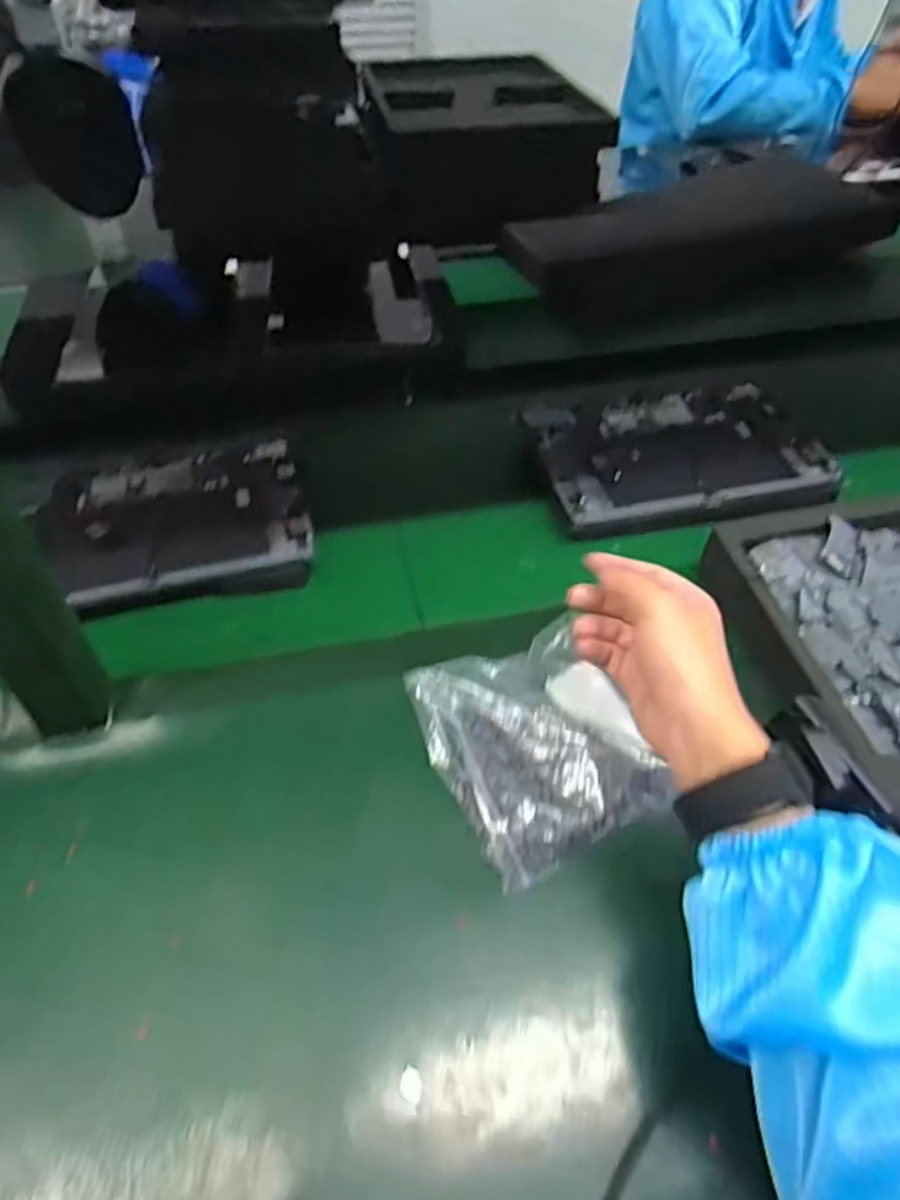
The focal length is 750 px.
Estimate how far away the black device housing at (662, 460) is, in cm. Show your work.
Edge pixels: (541, 474), (816, 438)
True size: about 25.1 cm
Size in pixels = sqrt((816 - 541)^2 + (474 - 438)^2) = 277 px
Distance from the camera = focal length * true size / size in pixels = 750 * 25.1 / 277 = 68.0 cm
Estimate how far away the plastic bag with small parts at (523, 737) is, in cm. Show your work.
Edge pixels: (423, 666), (541, 879)
True size: about 16.0 cm
Size in pixels = sqrt((541 - 423)^2 + (879 - 666)^2) = 244 px
Distance from the camera = focal length * true size / size in pixels = 750 * 16.0 / 244 = 49.2 cm
